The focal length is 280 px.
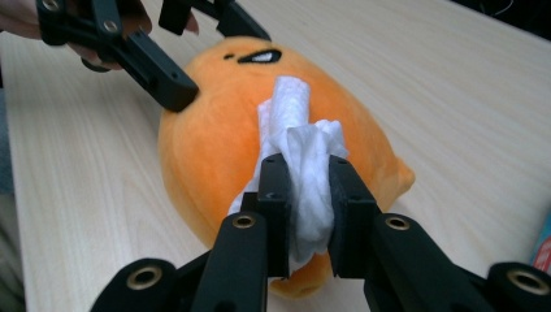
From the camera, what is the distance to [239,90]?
13.9 centimetres

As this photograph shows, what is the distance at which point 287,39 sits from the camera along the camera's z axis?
0.354 m

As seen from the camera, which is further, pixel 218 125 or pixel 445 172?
pixel 445 172

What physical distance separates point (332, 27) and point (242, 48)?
0.877 feet

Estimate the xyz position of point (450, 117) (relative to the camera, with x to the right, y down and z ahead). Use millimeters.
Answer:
(168, -37, 270)

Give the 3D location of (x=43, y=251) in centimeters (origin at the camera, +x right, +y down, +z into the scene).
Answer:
(-14.3, 5.9, 17.3)

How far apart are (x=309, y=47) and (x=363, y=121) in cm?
24.9

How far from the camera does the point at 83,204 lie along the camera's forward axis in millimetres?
195

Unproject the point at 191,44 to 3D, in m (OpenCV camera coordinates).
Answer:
(-0.100, -0.133, 0.337)

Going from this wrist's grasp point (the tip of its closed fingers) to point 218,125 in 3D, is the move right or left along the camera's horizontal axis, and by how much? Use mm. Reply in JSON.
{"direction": "left", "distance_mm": 34}

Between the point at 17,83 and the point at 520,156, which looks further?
the point at 17,83

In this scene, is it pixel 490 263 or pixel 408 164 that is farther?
pixel 408 164

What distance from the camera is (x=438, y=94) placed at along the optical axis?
29.4 cm

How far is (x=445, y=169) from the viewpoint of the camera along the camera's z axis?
0.229 metres

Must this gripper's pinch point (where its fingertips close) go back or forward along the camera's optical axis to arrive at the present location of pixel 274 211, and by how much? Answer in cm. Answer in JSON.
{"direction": "back", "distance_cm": 4.4}

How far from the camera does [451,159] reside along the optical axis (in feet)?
0.775

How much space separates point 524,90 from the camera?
0.997 ft

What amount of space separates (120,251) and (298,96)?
5.97 inches

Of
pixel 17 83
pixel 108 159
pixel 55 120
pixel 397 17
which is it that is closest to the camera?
pixel 108 159

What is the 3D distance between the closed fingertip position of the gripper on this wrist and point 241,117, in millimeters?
35

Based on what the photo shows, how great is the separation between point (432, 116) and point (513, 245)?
128 mm

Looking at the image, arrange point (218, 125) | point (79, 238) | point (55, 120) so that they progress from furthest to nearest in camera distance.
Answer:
point (55, 120) → point (79, 238) → point (218, 125)

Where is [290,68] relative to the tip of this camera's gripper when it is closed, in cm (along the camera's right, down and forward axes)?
(-0.1, -5.3, 3.6)

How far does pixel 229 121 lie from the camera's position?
0.123m

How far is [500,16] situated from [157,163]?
1904 mm

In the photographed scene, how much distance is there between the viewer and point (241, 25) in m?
0.187

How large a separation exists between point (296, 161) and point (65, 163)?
21.5cm
